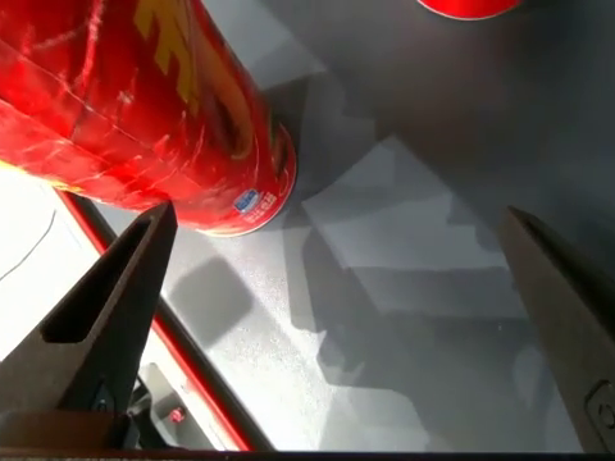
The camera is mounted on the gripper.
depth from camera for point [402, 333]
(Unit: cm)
Depth: 19.4 centimetres.
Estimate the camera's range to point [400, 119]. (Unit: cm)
It's roughly 21.3 centimetres from the lens.
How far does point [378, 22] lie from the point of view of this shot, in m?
Approximately 0.227 metres.
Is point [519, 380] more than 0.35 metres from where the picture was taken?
No.
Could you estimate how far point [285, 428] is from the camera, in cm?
19.3 centimetres or so.
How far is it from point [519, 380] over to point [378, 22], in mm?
Somewhere around 191 millimetres.
